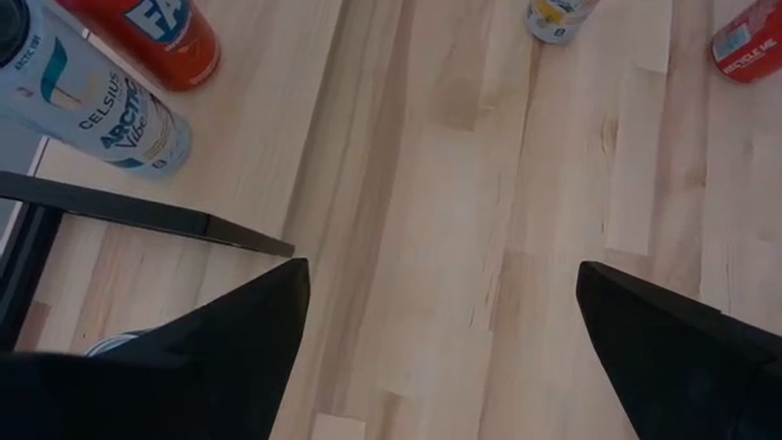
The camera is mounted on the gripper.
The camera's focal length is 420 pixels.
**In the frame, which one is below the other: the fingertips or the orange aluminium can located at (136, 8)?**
The fingertips.

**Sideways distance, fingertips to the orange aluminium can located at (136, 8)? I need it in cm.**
18 cm left.

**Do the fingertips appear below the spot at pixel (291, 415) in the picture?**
No.

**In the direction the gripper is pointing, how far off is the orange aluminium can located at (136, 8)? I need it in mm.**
177 mm.

